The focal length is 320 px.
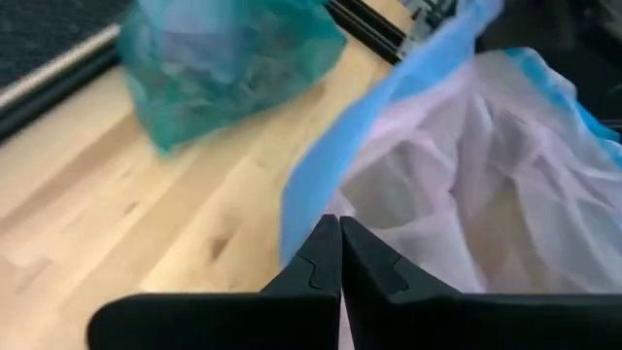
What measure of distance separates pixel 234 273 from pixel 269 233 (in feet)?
0.19

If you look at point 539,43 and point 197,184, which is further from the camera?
point 197,184

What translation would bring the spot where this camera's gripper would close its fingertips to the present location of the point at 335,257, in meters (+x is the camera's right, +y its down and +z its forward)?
(-0.005, -0.001, -0.036)

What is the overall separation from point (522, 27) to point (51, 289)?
0.40 m

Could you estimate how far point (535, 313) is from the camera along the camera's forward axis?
0.116 feet

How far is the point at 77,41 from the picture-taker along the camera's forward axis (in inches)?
22.26

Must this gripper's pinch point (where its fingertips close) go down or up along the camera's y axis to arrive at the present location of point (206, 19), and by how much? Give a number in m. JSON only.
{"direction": "up", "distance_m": 0.171}

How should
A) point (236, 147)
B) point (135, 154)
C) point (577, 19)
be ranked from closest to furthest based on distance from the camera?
point (577, 19)
point (135, 154)
point (236, 147)

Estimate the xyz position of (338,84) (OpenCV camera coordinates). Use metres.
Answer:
(0.040, -0.148, 0.498)

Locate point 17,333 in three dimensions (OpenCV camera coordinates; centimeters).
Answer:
(-23.6, 12.4, 24.9)

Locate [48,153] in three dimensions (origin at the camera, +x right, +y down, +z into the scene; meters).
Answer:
(-0.261, -0.024, 0.306)

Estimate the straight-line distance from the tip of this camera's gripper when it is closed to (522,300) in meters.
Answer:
0.08

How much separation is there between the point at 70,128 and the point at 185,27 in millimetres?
161

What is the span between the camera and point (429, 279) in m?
0.06

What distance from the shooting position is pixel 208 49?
321 millimetres

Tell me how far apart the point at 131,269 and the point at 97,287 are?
0.03 m

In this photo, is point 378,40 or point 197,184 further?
point 378,40

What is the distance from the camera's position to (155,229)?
1.037ft

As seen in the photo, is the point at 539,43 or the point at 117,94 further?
the point at 117,94

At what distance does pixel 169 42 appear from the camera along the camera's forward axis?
30.2 cm

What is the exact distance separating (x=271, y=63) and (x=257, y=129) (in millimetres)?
84

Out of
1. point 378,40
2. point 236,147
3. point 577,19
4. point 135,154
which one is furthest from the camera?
point 378,40

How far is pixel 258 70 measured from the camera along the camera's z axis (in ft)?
1.23

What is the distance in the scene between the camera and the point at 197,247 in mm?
325

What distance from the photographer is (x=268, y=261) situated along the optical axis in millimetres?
347

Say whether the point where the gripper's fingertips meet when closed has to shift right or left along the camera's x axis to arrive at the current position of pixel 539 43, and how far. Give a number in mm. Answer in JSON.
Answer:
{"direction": "right", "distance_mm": 127}

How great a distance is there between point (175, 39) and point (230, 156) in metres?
0.14
